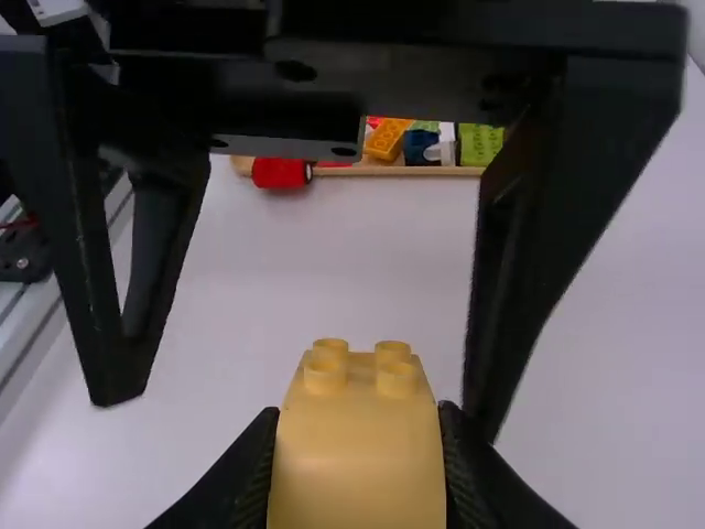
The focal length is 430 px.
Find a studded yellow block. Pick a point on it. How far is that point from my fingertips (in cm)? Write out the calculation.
Where the fingertips would meet: at (356, 428), depth ≈ 9.5 cm
Studded yellow block: at (359, 468), depth ≈ 7.7 cm
Ahead = object depth - fingertip depth = 7.7 - 9.5 = -1.8 cm
Right of the fingertips ≈ 0.0 cm
Down from the fingertips ≈ 0.1 cm
Total distance = sqrt(ahead^2 + right^2 + down^2) = sqrt((-1.8)^2 + 0.0^2 + 0.1^2) = 1.8 cm
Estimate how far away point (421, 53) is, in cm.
7.6
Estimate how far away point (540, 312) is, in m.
0.08
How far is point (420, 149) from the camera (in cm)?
45.5
